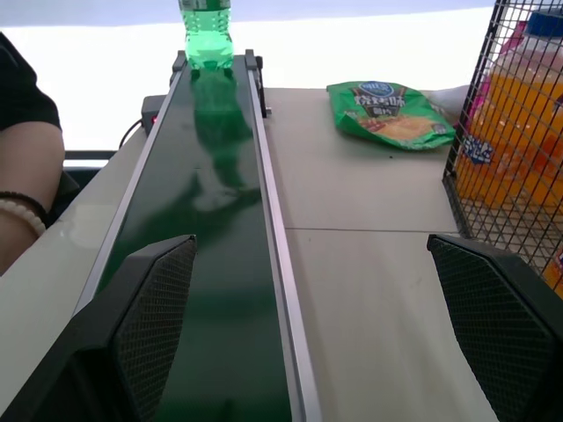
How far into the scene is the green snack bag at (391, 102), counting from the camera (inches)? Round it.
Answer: 18 inches
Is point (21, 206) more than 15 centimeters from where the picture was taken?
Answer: yes
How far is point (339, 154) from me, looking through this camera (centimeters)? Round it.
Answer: 40 centimeters
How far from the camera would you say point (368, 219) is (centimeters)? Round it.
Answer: 31 centimeters
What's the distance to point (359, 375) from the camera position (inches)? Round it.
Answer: 8 inches
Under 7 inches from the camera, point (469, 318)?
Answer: yes
